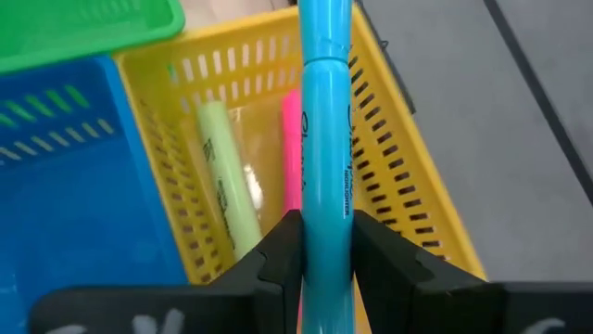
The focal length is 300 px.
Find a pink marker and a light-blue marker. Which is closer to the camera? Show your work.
Pink marker: pixel (291, 102), depth ≈ 16.6 cm
Light-blue marker: pixel (336, 312), depth ≈ 8.9 cm
Comparison: 8.9 < 16.6
Closer: light-blue marker
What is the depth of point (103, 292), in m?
0.035
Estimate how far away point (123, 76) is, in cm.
11.5
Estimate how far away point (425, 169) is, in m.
0.134
